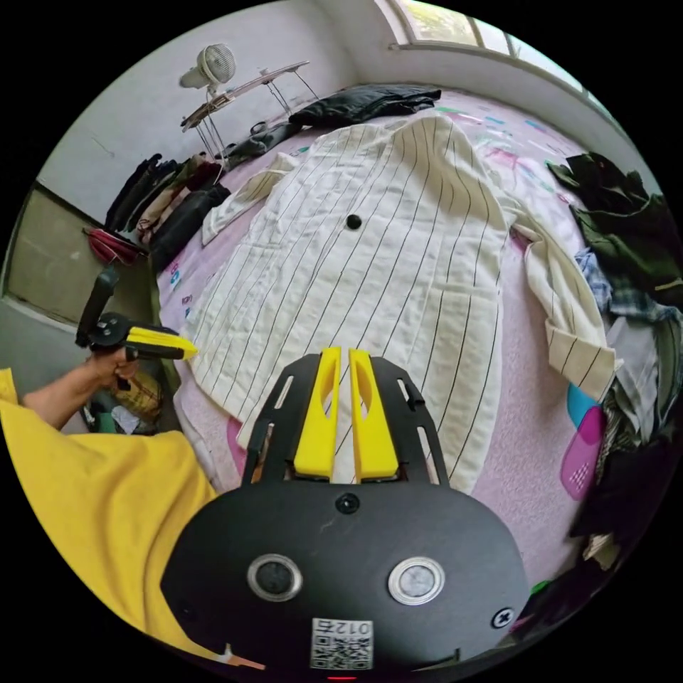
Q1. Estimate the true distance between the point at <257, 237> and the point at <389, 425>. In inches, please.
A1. 15 in

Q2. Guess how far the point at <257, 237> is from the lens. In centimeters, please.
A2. 31 cm

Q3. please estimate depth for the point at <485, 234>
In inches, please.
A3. 7 in

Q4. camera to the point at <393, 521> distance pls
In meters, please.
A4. 0.04 m

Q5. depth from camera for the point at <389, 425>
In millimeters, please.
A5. 73 mm

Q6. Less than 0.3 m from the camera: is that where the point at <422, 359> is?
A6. yes

